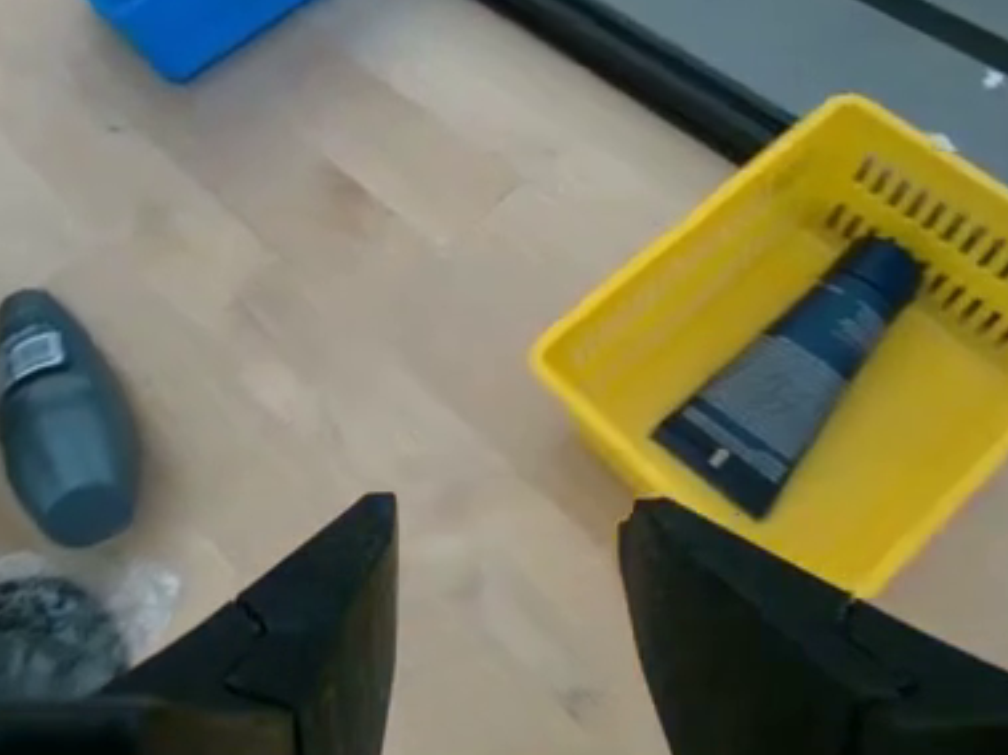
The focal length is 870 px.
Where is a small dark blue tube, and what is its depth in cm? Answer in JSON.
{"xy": [743, 429], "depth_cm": 28.9}
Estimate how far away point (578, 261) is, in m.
0.34
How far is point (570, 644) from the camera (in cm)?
27.8
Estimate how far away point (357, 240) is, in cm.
35.8
